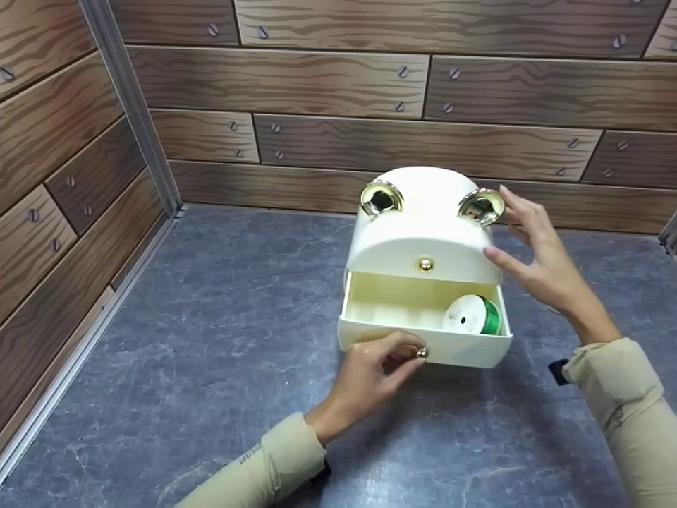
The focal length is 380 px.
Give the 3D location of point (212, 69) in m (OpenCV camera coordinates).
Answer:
(-0.247, -0.364, 0.751)

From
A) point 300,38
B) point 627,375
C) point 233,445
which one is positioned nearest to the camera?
point 627,375

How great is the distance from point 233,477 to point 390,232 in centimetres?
35.3

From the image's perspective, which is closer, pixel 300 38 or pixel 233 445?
pixel 233 445

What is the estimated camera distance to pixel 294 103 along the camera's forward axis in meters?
0.78

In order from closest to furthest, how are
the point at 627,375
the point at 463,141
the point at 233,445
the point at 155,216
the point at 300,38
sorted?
1. the point at 627,375
2. the point at 233,445
3. the point at 300,38
4. the point at 463,141
5. the point at 155,216

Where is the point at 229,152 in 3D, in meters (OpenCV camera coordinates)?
(-0.248, -0.233, 0.876)

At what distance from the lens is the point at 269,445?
1.443 ft

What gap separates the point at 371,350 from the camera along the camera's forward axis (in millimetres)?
467

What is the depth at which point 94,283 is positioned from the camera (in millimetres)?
762

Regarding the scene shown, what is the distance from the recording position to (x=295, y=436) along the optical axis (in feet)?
1.45

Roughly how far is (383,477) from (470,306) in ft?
0.85

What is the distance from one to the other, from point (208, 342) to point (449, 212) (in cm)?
46.2

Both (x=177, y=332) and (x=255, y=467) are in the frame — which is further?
(x=177, y=332)

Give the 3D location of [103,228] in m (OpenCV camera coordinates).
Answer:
(-0.465, -0.050, 0.768)

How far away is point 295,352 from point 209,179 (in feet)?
1.67

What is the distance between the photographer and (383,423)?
0.57m

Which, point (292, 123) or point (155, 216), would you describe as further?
point (155, 216)

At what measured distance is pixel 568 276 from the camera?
1.438ft

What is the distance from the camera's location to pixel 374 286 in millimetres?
635

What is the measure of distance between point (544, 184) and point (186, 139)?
0.81 m

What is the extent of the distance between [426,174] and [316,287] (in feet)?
1.00

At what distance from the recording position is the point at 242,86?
76.5 centimetres
